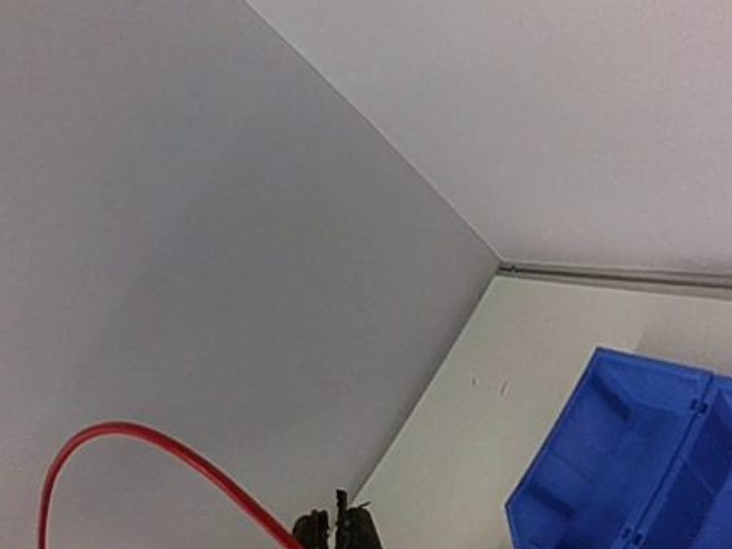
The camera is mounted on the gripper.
(1) Hey, which is nearer the camera, the point at 455,204 or the point at 62,81?
Solution: the point at 62,81
(2) Hey, which is nearer the camera, the point at 339,368 or the point at 171,332?
Solution: the point at 171,332
(3) Hey, which is nearer the camera, the point at 120,348 or the point at 671,397?
Solution: the point at 671,397
(4) How far does the camera sit from the point at 41,153?
Solution: about 664 millimeters
